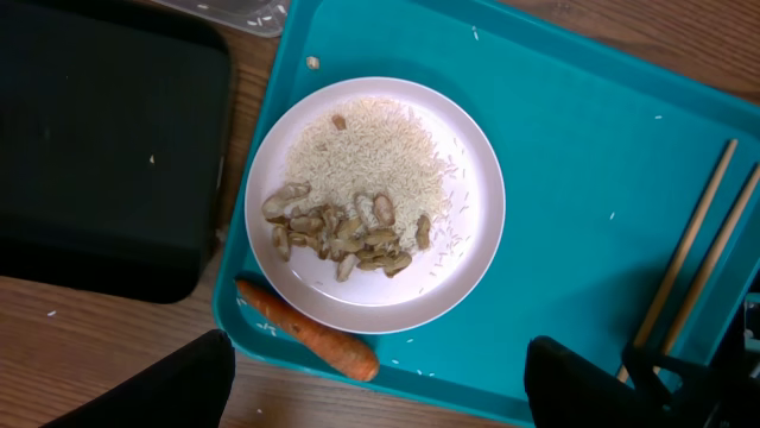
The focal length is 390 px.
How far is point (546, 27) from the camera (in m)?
0.269
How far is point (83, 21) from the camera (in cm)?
25.6
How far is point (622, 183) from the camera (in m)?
0.306
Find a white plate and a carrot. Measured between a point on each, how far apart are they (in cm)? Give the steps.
White plate: at (373, 303), depth: about 30.8 cm
Carrot: at (336, 346), depth: about 29.2 cm
Difference across the image: about 4.0 cm
Depth difference = 30.8 - 29.2 = 1.6 cm
Total distance = sqrt(difference across the image^2 + depth difference^2) = sqrt(4.0^2 + 1.6^2) = 4.3 cm
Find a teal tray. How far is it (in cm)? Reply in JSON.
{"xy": [608, 131], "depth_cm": 29.7}
